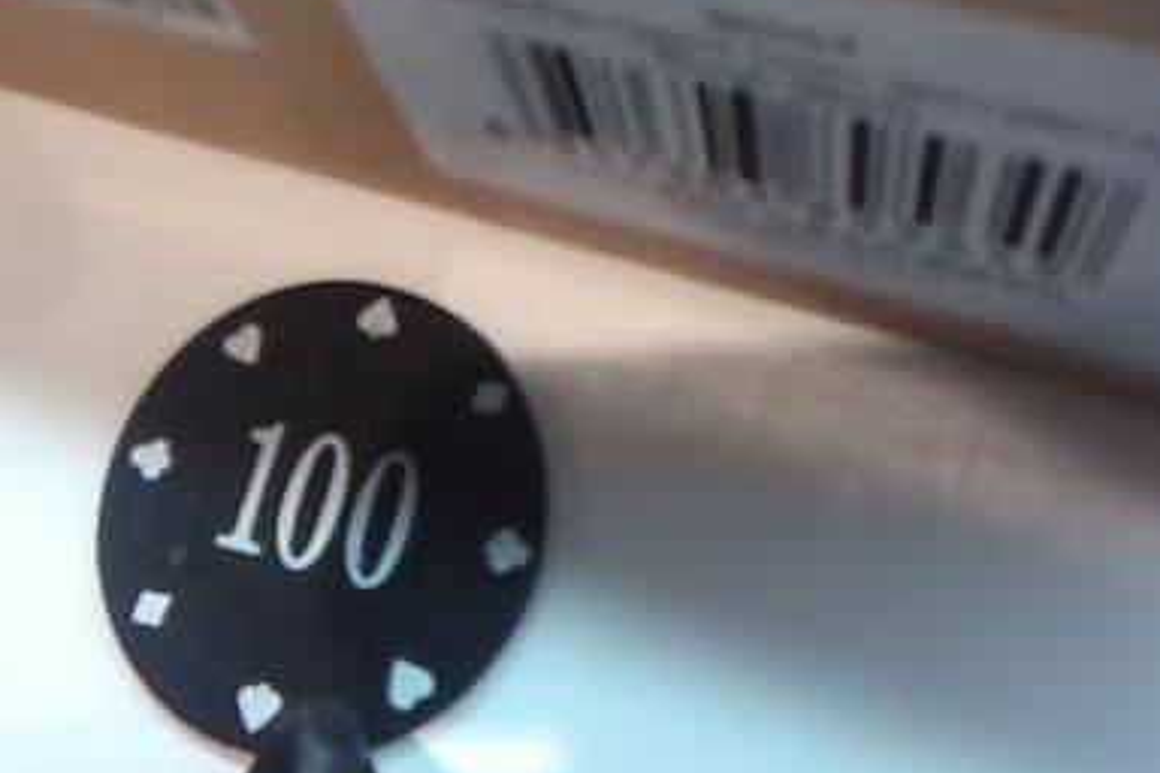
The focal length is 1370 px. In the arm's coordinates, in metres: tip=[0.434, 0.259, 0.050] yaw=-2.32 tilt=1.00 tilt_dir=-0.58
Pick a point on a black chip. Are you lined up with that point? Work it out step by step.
Black chip: pixel (324, 514)
Where the gripper would land if lowered straight down: (368, 742)
Gap right in the image ≈ -0.004 m
Gap up in the image ≈ 0.016 m
Image right, in the arm's axes = (cos(yaw), sin(yaw)) = (cos(-2.32), sin(-2.32)) = (-0.681, -0.732)
Image up, in the arm's axes = (-sin(yaw), cos(yaw)) = (0.732, -0.681)
Move = gap right * image right + gap up * image up = -0.004 * (-0.681, -0.732) + 0.016 * (0.732, -0.681) = (0.014, -0.008) m
New position = tip + move = (0.434, 0.259) + (0.014, -0.008) = (0.448, 0.251) m
Distance to move = sqrt(0.014^2 + (-0.008)^2) = 0.016 m
Lined up (within 0.02 m)? 0.016 < 0.02, so yes
